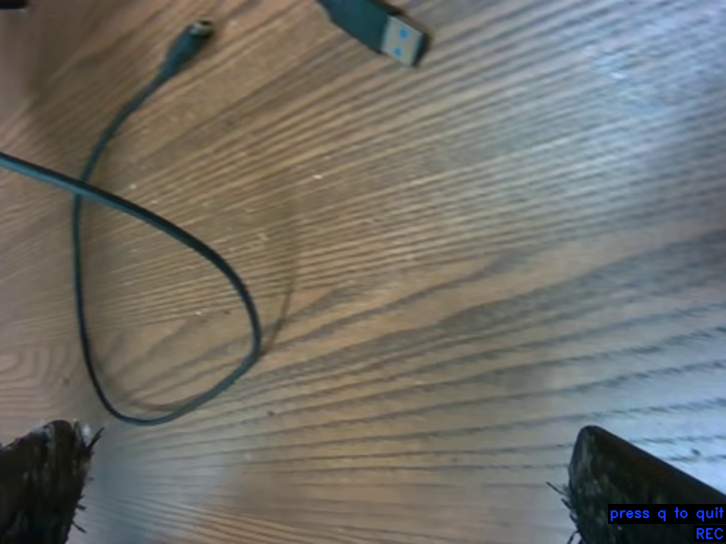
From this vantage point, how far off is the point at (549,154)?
15.3 centimeters.
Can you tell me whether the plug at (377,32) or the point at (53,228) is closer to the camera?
The plug at (377,32).
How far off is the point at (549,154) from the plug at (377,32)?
7.2 centimeters.
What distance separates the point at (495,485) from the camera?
18.9 centimeters.
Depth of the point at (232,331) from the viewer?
25.0 centimeters.
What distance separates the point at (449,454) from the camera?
19.7 centimeters.
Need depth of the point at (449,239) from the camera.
17.6 centimeters.
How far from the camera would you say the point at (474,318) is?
17.8 centimeters.
